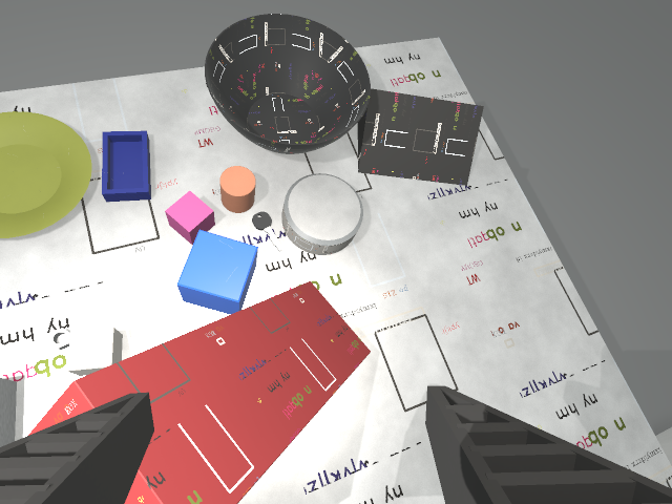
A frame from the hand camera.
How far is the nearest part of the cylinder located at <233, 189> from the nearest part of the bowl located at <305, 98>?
About 1.1 inches.
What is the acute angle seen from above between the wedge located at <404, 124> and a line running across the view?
About 1°.
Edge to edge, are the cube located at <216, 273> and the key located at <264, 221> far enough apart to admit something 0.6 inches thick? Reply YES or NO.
YES.
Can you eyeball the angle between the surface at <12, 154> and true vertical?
About 90°.
